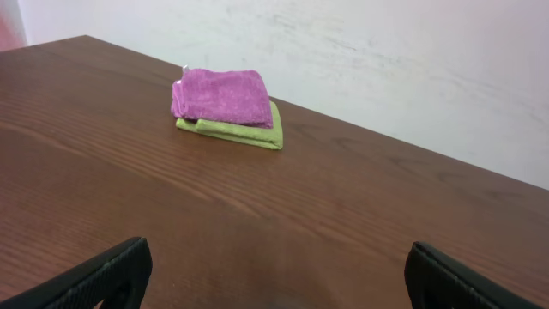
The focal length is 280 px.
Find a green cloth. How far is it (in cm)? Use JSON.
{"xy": [263, 137], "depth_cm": 43.8}
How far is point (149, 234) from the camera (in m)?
0.273
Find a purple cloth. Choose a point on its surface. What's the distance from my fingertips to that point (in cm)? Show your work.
Where the fingertips would meet: at (274, 253), depth ≈ 9.5 cm
Purple cloth: at (224, 97), depth ≈ 45.0 cm
Ahead = object depth - fingertip depth = 45.0 - 9.5 = 35.5 cm
Right of the fingertips ≈ -8.4 cm
Down from the fingertips ≈ -12.6 cm
Straight-line distance = √(ahead² + right² + down²) = √(35.5² + (-8.4)² + (-12.6)²) = 38.6 cm
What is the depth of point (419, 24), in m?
0.537
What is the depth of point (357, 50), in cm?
57.9
